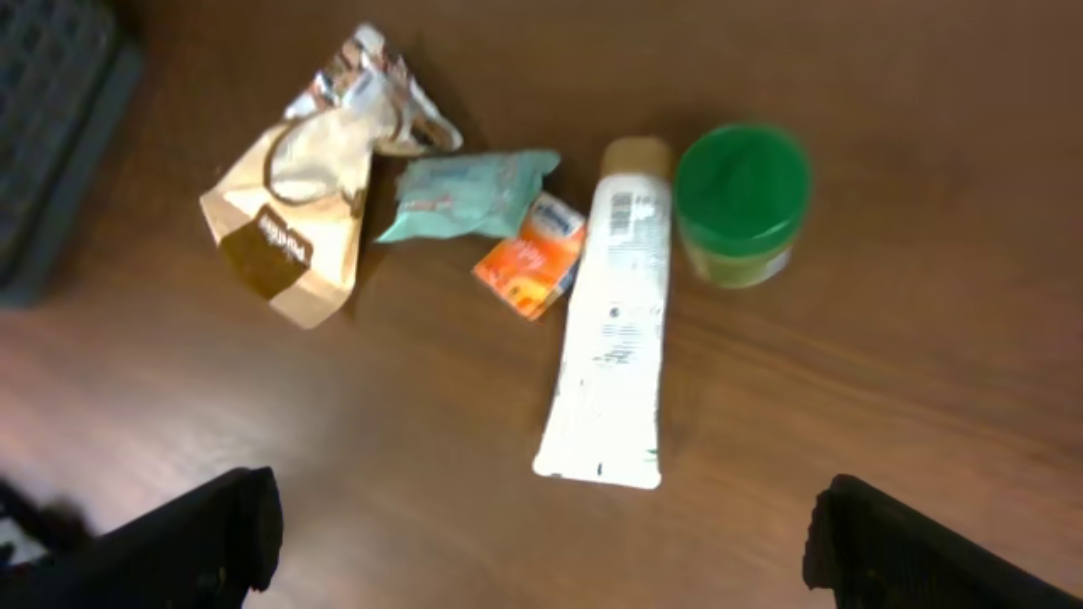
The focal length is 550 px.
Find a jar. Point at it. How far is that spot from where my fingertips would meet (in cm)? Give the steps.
Where the fingertips would meet: pixel (535, 504), depth: about 9.5 cm
Jar: pixel (742, 200), depth: about 27.7 cm
Ahead = object depth - fingertip depth = 27.7 - 9.5 = 18.2 cm
Right of the fingertips: about 10.4 cm
Down from the fingertips: about -8.6 cm
Straight-line distance = sqrt(ahead^2 + right^2 + down^2) = sqrt(18.2^2 + 10.4^2 + (-8.6)^2) = 22.7 cm
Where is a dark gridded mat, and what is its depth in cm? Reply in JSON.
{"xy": [49, 137], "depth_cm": 54.2}
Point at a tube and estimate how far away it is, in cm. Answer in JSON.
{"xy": [613, 313], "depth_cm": 32.8}
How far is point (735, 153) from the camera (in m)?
0.283
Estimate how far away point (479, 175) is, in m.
0.385
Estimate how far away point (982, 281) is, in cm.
30.6
